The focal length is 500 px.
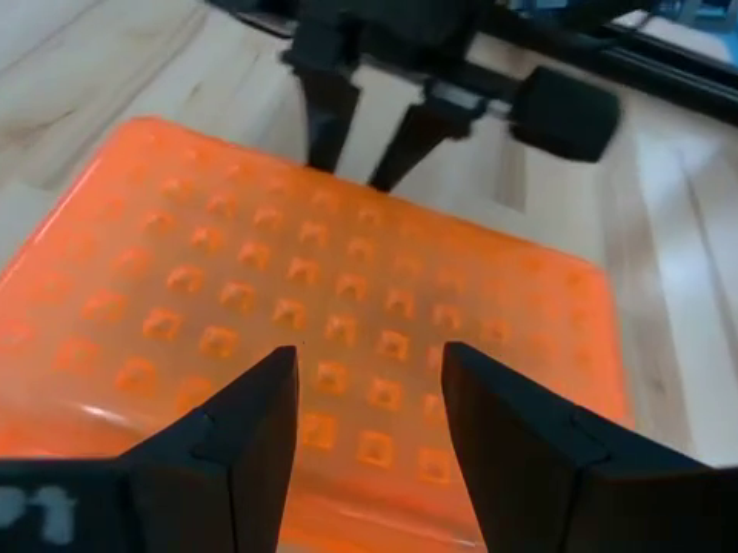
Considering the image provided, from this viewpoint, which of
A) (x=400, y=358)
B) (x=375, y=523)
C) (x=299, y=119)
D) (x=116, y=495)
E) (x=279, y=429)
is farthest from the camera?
(x=299, y=119)

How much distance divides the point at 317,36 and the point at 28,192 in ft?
0.508

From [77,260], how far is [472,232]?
5.41 inches

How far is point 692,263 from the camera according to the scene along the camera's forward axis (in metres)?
0.335

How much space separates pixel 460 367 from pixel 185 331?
81 mm

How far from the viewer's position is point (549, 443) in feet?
0.218

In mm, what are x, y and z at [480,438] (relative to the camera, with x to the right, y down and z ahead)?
(19, 28, 87)

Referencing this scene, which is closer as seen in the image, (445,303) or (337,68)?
(445,303)

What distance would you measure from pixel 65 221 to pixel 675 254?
34.7 centimetres

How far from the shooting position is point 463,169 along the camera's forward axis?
12.86 inches

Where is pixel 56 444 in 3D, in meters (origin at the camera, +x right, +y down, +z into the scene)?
(-0.081, 0.044, 0.122)

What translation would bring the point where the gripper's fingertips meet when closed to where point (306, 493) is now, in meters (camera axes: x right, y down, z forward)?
(-0.018, 0.036, 0.018)

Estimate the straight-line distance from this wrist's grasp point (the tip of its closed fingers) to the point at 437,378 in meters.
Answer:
0.047

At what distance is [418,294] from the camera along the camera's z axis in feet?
0.555

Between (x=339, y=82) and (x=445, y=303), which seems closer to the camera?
(x=445, y=303)

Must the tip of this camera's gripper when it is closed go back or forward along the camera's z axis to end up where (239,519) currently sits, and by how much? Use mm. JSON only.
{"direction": "back", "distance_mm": 51}

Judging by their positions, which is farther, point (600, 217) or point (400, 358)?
point (600, 217)

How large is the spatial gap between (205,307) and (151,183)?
54 millimetres

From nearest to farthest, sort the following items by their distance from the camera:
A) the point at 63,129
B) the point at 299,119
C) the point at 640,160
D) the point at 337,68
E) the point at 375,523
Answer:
the point at 375,523
the point at 337,68
the point at 63,129
the point at 299,119
the point at 640,160

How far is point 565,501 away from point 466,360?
3.6 centimetres

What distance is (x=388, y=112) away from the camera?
34.1cm

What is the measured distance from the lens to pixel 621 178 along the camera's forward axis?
1.220ft

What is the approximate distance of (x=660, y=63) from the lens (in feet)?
1.561

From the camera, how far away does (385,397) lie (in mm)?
143

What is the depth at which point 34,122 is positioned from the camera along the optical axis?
0.827 ft

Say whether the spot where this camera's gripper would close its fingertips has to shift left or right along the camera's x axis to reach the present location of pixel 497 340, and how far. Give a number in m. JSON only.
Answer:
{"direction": "right", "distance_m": 0.040}

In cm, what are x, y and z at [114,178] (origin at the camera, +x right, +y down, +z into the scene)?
(-8.7, -3.3, 16.3)
